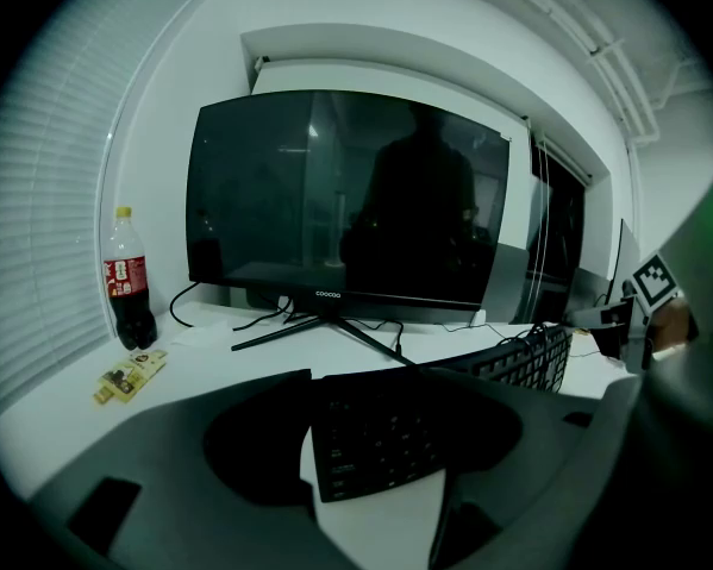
Looking through the camera, pixel (x=325, y=280) is about 311 millimeters away.
Measured from the camera, pixel (x=335, y=274) is 307 millimeters away.
Out of pixel (x=257, y=326) and pixel (x=310, y=217), the one further from the camera is pixel (x=257, y=326).
Between pixel (x=505, y=270) and pixel (x=250, y=141), the one closer to the camera is pixel (x=250, y=141).
